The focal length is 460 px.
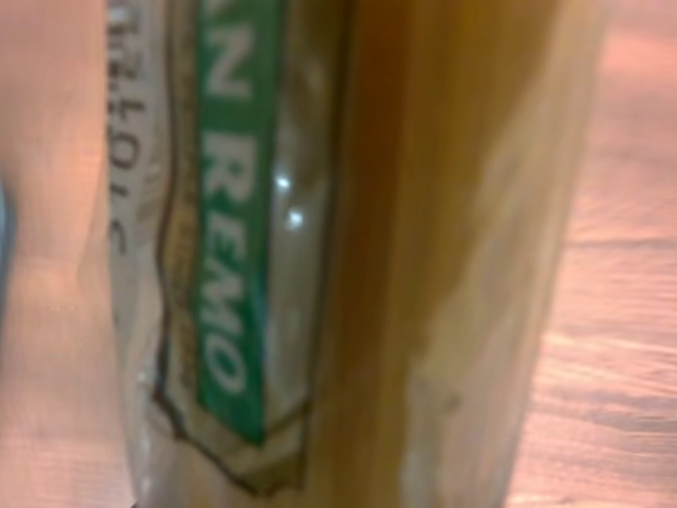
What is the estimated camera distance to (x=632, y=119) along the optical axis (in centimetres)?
57.2

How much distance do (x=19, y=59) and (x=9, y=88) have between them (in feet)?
0.11

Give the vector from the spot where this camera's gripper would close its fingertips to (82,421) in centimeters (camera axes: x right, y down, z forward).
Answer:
(-24.0, 12.8, 32.9)

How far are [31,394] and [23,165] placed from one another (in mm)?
235

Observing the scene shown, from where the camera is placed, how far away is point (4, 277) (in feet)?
1.39

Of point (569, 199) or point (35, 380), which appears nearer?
point (35, 380)

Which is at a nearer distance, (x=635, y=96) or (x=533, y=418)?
(x=533, y=418)

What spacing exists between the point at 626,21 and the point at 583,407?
45.1cm

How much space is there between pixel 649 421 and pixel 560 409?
0.10 m

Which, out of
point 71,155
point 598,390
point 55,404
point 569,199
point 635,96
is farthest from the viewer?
point 635,96

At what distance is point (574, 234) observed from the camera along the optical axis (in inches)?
21.04

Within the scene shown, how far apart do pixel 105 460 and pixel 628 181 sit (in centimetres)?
64.3

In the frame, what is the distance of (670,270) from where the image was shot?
54.4cm

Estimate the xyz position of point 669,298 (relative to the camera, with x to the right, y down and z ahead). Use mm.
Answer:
(370, 50, 538)

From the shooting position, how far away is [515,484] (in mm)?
478

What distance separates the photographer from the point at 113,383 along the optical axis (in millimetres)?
434

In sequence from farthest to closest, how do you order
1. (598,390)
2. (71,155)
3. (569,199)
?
(569,199) → (598,390) → (71,155)

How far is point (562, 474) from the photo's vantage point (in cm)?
48.6

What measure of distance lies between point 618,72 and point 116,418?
69.2 centimetres

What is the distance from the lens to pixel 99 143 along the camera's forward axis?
472 mm

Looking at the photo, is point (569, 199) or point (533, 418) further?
point (569, 199)

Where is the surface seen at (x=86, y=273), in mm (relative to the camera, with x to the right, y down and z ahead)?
(-257, 19, 447)

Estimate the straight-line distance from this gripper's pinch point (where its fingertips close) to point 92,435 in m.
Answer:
0.42

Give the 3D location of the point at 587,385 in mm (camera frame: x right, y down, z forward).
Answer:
(265, 141, 506)

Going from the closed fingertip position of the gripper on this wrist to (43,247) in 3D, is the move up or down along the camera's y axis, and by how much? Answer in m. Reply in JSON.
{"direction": "up", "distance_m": 0.041}

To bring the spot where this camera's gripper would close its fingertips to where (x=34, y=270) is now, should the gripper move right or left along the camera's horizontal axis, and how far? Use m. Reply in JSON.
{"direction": "left", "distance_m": 0.300}

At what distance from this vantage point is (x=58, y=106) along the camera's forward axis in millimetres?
472
